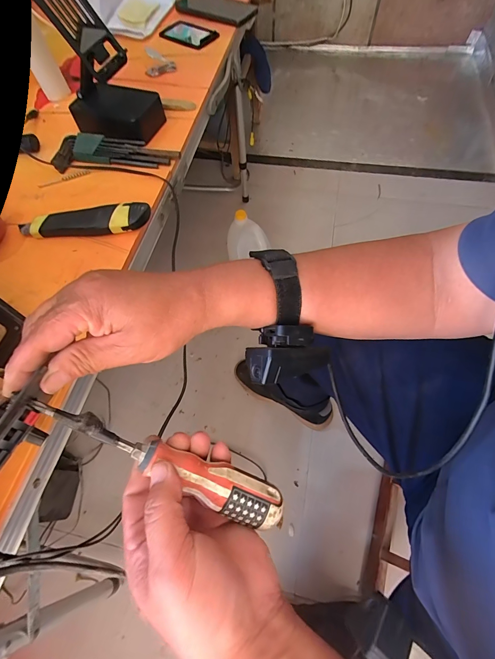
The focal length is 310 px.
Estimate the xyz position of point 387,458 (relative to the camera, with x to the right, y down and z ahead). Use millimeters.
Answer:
(156, 144, 345)

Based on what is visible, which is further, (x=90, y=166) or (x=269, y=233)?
(x=269, y=233)

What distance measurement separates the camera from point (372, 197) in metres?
1.086

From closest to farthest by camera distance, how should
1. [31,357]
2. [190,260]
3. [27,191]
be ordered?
1. [31,357]
2. [27,191]
3. [190,260]

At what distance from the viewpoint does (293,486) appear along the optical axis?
0.717m

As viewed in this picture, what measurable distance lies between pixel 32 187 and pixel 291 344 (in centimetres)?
43.4

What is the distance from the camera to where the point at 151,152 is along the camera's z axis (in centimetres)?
44.0

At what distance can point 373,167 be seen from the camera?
4.100 ft

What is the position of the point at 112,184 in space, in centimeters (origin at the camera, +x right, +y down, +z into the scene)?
(-18.6, -20.0, 42.7)

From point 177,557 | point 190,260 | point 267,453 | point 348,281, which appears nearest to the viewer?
point 177,557

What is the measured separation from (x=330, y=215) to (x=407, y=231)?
0.287m

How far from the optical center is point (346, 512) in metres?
0.679

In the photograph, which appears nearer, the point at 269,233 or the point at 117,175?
the point at 117,175

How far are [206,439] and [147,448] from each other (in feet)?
0.144

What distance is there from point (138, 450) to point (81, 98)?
0.510 metres

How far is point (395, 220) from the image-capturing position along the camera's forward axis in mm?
1100

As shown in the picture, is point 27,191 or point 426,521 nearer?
point 426,521

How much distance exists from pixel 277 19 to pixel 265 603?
2410 millimetres

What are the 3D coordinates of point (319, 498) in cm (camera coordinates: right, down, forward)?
(16.3, 38.2, 70.0)

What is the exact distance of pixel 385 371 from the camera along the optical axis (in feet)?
1.129

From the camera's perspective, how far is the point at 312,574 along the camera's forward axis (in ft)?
2.112

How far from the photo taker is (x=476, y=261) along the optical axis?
224 millimetres

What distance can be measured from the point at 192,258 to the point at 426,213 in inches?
33.06
